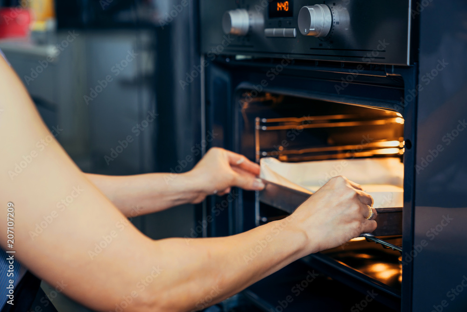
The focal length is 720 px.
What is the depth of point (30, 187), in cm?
82.2
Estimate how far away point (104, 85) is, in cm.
163.2
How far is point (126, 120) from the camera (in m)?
1.531
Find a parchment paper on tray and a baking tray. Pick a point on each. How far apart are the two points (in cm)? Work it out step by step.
Parchment paper on tray: at (353, 170), depth ≈ 118.8 cm
Baking tray: at (298, 198), depth ≈ 110.4 cm
Difference across the image ≈ 10.7 cm
Depth difference = 118.8 - 110.4 = 8.4 cm
Total distance = √(difference across the image² + depth difference²) = √(10.7² + 8.4²) = 13.6 cm
